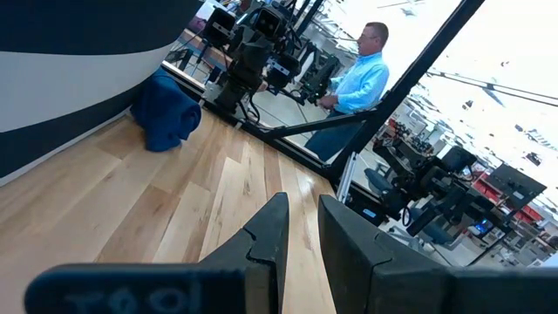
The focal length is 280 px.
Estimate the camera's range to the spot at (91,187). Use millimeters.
294
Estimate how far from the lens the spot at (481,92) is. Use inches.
148.8
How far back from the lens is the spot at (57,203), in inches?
10.1
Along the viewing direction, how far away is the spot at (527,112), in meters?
3.502
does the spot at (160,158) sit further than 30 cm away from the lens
Yes
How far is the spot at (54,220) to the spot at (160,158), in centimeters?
17.7
